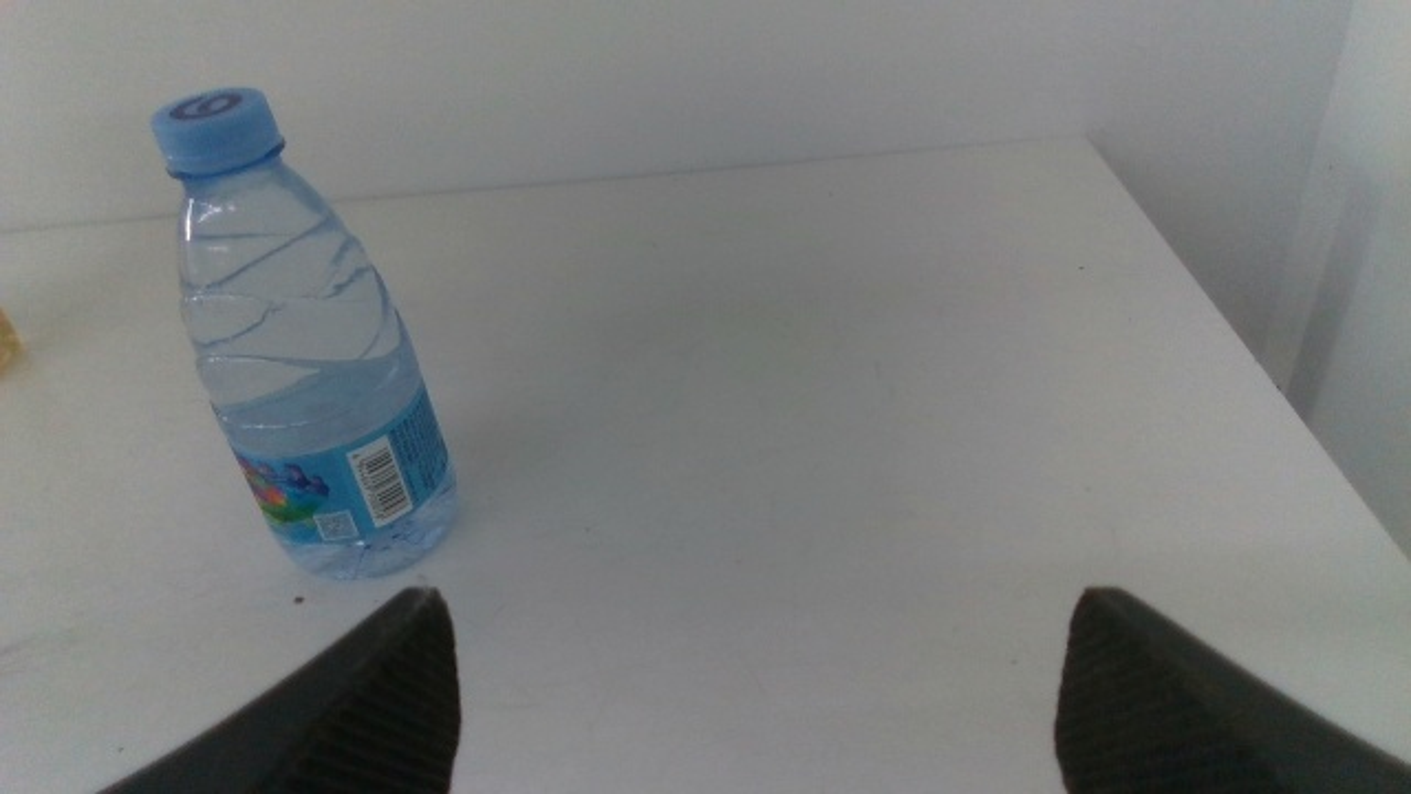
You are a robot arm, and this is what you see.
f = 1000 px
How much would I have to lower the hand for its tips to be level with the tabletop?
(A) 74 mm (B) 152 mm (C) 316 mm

(B) 152 mm

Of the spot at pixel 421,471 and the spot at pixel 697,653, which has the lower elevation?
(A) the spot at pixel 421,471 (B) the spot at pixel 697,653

(B) the spot at pixel 697,653

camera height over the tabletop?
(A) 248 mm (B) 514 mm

(A) 248 mm

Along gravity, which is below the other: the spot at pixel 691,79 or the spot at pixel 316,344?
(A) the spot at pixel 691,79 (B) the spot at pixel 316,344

(A) the spot at pixel 691,79

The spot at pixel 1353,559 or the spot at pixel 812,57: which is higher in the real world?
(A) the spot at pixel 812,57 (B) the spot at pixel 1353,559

(A) the spot at pixel 812,57

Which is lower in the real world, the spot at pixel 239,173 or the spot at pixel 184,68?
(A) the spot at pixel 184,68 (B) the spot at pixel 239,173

(A) the spot at pixel 184,68

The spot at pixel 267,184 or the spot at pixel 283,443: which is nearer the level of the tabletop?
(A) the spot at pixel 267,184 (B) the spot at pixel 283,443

(B) the spot at pixel 283,443

